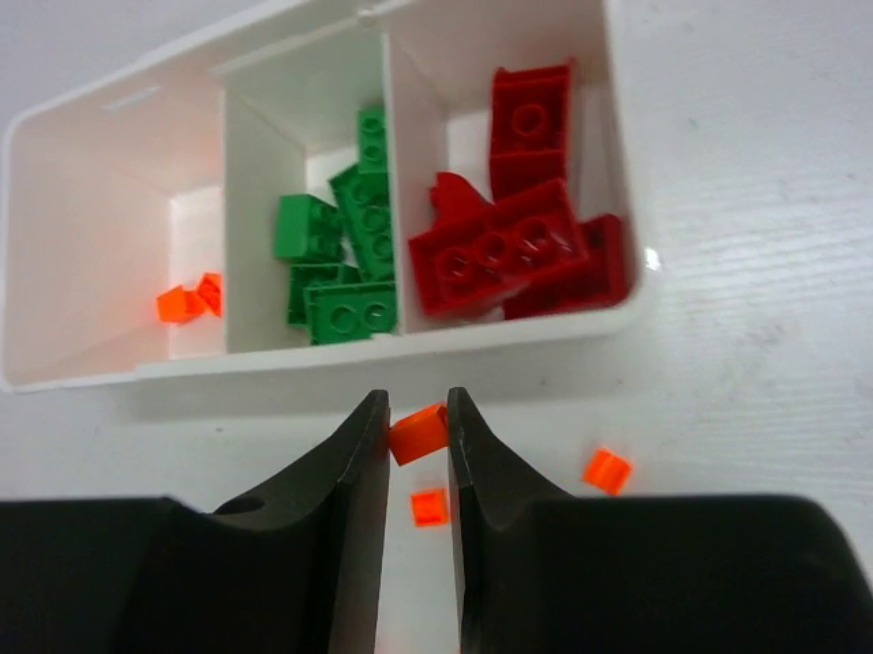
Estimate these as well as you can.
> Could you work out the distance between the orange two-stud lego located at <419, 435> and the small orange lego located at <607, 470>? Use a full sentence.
In the real scene, the orange two-stud lego located at <419, 435> and the small orange lego located at <607, 470> are separated by 5.0 inches, point to point.
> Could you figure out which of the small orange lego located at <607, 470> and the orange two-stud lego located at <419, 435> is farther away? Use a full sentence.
Of the pair the small orange lego located at <607, 470> and the orange two-stud lego located at <419, 435>, the one farther out is the small orange lego.
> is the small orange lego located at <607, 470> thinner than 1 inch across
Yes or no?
yes
